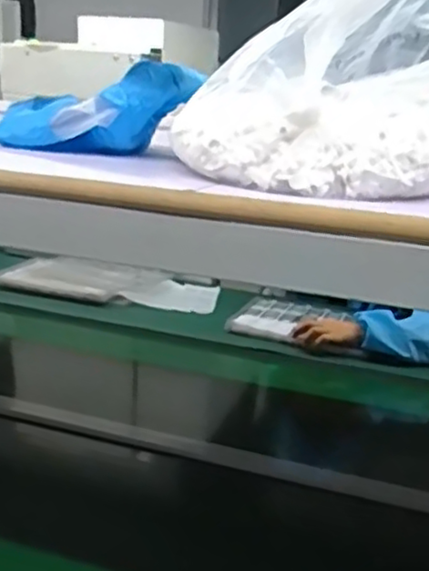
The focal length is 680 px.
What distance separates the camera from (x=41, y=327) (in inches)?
70.55

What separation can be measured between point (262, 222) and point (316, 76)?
0.118 meters

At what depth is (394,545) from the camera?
207.4cm

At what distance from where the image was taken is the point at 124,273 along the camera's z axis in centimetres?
188.0

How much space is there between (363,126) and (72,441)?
192.2 centimetres

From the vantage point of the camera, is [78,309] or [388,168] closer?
[388,168]

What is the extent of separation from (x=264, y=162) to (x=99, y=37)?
5.265 ft

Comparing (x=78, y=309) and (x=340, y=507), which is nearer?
(x=78, y=309)

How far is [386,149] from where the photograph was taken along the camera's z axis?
18.72 inches

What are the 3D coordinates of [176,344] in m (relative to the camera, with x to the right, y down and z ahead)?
(-0.095, 0.147, 1.675)

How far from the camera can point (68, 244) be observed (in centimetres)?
244.4

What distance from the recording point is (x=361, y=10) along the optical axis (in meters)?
0.497

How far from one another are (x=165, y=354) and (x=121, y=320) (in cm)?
14.2

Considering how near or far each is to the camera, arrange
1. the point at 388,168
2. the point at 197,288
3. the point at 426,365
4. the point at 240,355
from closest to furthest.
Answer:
the point at 388,168 < the point at 426,365 < the point at 240,355 < the point at 197,288

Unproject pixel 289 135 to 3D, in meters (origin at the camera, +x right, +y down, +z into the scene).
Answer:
(0.052, -0.105, 0.486)

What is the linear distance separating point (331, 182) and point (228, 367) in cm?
118.7

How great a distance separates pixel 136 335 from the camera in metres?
1.710

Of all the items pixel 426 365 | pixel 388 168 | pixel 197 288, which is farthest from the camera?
pixel 197 288

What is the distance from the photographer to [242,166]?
495mm

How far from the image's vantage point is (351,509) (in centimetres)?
213.1

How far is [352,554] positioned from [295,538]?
18.7 cm

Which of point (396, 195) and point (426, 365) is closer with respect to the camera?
point (396, 195)

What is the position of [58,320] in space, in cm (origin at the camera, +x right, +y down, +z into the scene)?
(-40.9, 9.3, 176.9)
